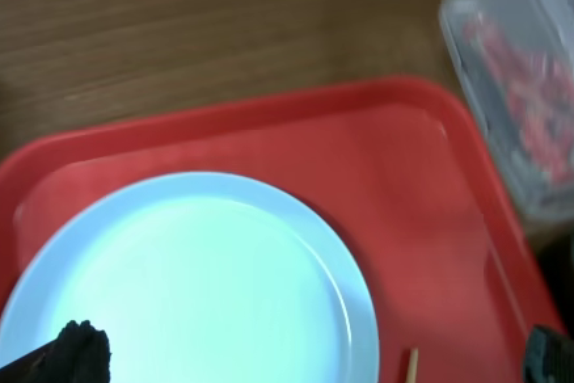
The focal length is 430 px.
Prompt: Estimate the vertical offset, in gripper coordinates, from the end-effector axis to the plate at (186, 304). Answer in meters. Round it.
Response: 0.08 metres down

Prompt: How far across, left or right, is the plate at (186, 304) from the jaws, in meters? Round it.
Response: 0.07 metres to the left

